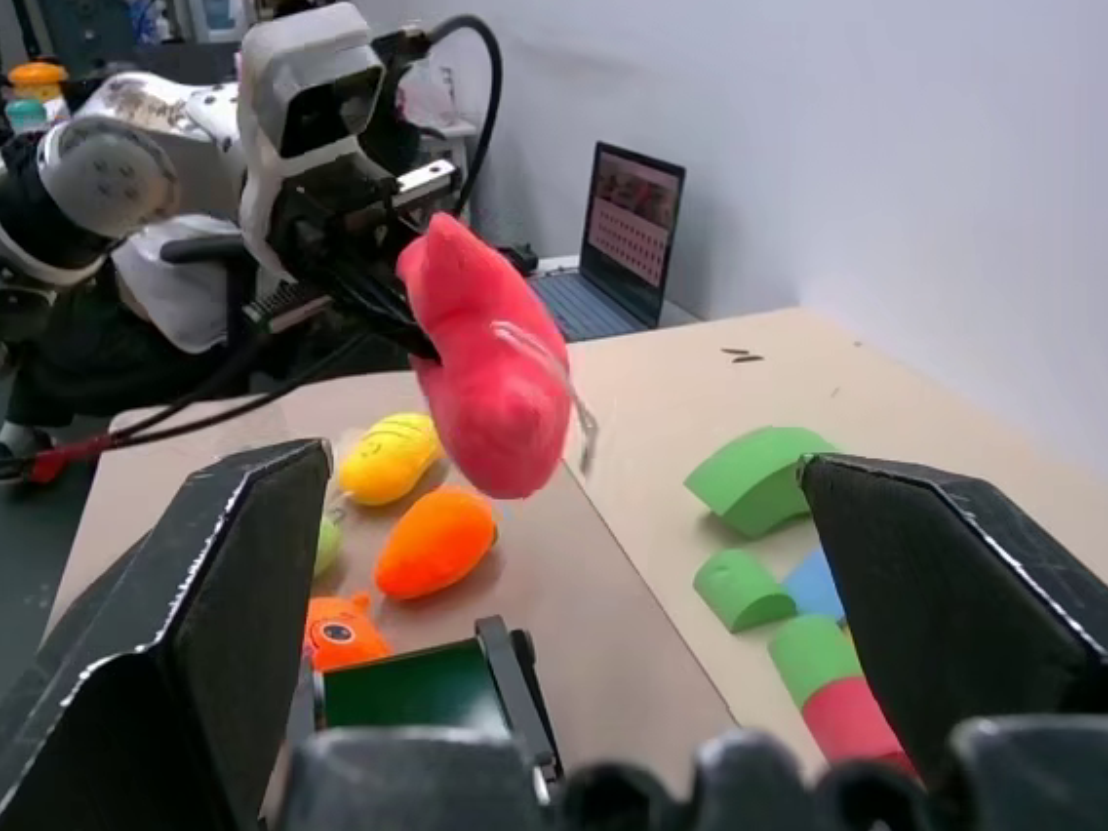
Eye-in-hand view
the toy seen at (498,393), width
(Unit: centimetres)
Somewhere near 5.7 cm.
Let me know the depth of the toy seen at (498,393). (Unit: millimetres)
Close to 264 mm.
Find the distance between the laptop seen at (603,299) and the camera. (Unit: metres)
About 1.244 m.
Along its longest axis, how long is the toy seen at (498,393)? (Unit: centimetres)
Somewhere around 10.2 cm.
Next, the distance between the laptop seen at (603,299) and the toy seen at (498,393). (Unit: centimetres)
I'd say 101.0 cm.
